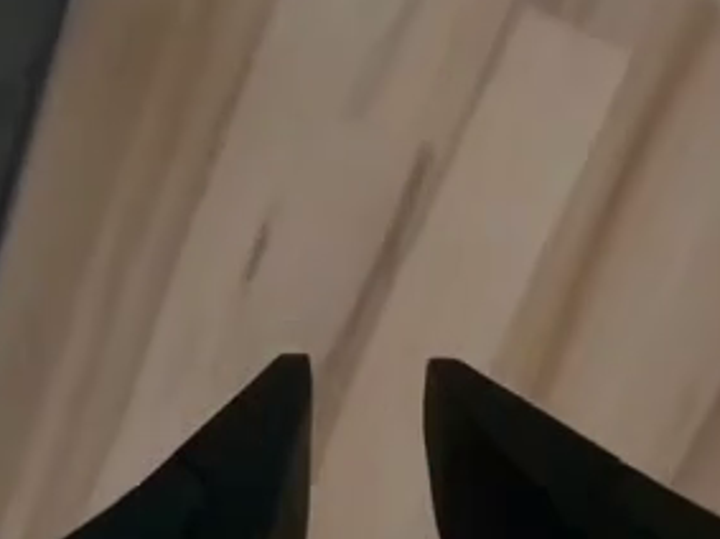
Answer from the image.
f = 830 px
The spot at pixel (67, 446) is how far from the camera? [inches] Around 10 in.
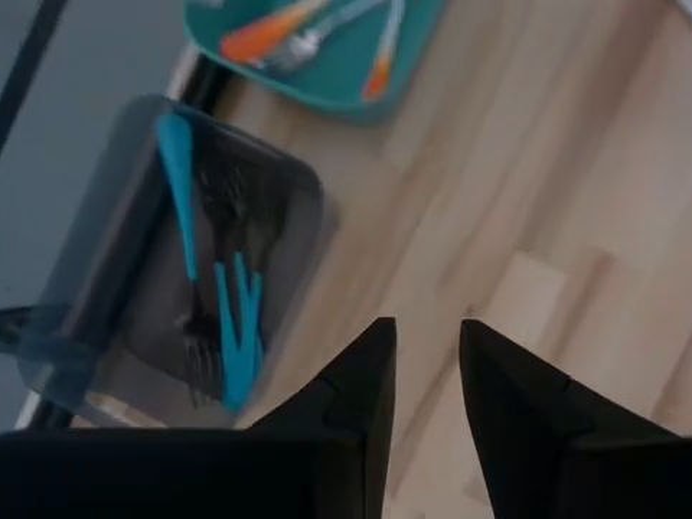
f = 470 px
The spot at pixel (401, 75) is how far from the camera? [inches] Around 13 in.
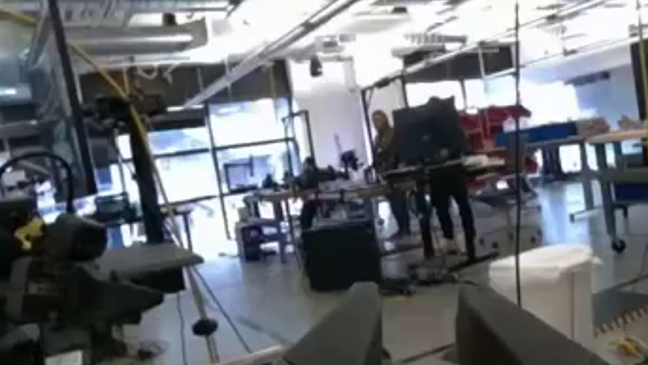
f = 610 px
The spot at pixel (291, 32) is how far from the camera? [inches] Around 204 in.
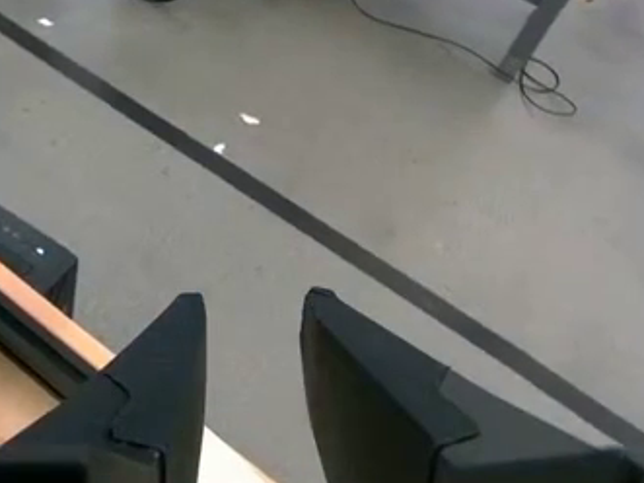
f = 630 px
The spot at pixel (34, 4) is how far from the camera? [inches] Around 72 in.
